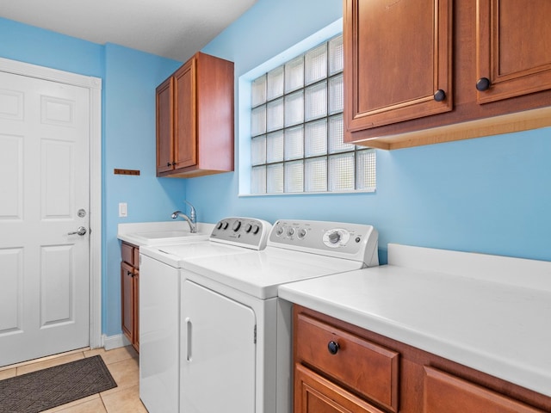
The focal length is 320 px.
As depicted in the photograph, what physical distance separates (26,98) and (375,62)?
8.56 feet

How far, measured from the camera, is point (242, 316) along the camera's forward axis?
3.49 feet

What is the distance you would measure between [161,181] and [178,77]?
0.97 m

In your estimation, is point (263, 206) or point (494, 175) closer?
point (494, 175)

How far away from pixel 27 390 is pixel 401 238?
243cm

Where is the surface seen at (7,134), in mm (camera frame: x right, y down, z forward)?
(-1963, -526, 2365)

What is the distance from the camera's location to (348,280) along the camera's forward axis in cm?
109

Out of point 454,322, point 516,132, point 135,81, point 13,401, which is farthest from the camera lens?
point 135,81

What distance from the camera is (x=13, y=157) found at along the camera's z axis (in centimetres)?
239

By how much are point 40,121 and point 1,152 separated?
0.35 metres

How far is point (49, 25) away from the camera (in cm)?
243

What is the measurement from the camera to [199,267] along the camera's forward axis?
1306 mm

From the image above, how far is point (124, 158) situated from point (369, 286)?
8.11ft

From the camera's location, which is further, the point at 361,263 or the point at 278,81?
the point at 278,81

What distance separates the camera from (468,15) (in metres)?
0.87

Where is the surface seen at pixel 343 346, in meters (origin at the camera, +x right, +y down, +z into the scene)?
(0.18, 0.37, 0.84)

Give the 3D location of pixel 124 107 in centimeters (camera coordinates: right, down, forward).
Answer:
(-130, -85, 278)

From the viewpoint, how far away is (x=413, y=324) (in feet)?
2.26

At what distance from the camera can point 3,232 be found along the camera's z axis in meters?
2.36

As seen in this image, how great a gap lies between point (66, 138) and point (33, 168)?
1.08 feet

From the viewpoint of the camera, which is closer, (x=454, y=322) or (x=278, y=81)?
(x=454, y=322)

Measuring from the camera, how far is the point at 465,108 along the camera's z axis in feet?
2.95

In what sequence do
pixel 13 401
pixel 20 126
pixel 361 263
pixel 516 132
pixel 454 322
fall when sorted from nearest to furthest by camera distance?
pixel 454 322 < pixel 516 132 < pixel 361 263 < pixel 13 401 < pixel 20 126
